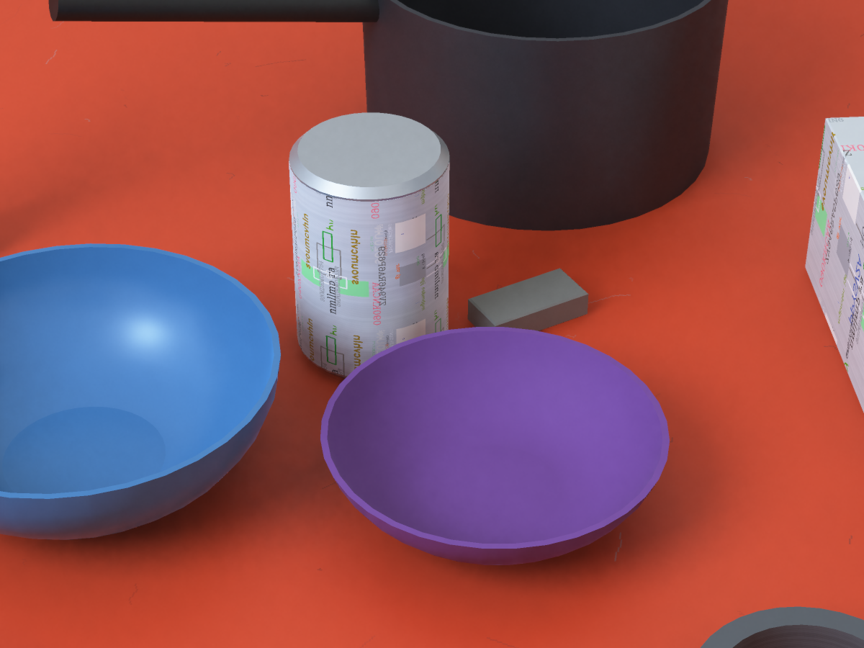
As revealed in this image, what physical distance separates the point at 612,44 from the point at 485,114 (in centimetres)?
7.5

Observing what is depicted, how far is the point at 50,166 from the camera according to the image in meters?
1.111

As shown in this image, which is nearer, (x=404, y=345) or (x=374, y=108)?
(x=404, y=345)

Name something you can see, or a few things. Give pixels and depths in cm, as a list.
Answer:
- can (368, 237): 90.1 cm

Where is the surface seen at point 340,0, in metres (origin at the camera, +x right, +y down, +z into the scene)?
(-0.047, -0.167, 1.030)

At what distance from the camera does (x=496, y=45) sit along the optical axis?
0.996 m

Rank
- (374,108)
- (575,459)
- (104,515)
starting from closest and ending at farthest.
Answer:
(104,515), (575,459), (374,108)

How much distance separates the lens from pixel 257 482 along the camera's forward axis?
896mm

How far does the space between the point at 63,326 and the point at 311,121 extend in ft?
0.845

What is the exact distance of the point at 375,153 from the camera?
91.3cm

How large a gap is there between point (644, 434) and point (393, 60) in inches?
10.81

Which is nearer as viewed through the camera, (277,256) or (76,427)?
(76,427)

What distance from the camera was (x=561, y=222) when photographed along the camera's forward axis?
1058 millimetres

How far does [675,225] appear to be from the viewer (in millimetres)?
1064

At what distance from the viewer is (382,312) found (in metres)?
0.926

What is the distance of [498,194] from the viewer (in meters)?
1.050

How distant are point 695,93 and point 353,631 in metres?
0.382

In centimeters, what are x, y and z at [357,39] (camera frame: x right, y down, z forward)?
(-4.6, -17.6, 123.1)
